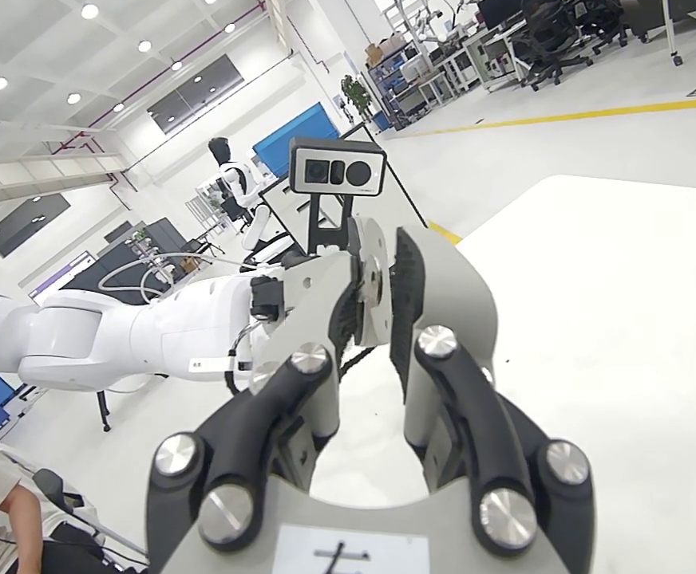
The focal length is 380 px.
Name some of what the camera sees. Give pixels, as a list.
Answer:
- small silver lock (369, 275)

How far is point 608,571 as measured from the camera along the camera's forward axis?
0.220 meters

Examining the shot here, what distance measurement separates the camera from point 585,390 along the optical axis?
0.317 metres

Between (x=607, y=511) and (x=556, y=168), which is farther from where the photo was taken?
(x=556, y=168)

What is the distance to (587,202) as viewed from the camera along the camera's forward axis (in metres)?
0.513

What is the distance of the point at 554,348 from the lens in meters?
0.369

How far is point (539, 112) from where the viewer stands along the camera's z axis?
3.281 m

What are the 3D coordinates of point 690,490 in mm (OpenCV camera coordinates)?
(207, 124, 222)

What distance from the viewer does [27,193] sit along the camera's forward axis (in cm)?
539.5

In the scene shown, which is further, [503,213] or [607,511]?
[503,213]

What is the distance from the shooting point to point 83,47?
14.715 feet

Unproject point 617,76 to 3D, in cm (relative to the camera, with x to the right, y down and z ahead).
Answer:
(217.2, -168.0, 282.7)

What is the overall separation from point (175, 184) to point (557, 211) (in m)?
6.559

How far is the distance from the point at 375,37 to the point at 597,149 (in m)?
3.756

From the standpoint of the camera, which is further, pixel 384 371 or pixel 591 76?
pixel 591 76

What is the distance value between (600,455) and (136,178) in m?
6.999

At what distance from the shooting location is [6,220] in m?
5.619

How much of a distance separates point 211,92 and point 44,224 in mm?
3390
